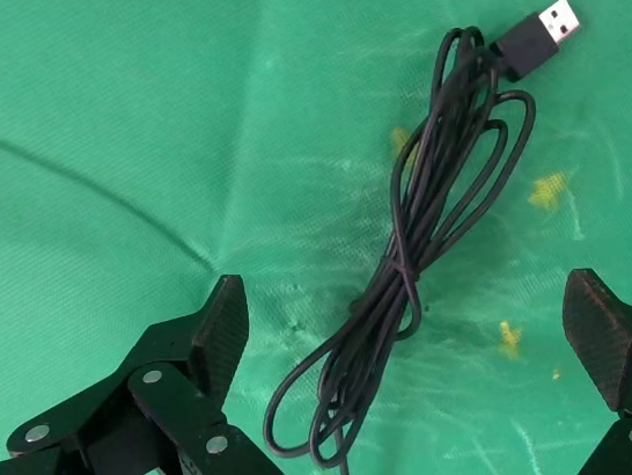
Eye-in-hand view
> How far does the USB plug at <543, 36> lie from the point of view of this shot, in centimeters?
About 16.3 centimeters.
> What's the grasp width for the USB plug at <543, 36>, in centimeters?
About 1.5 centimeters.
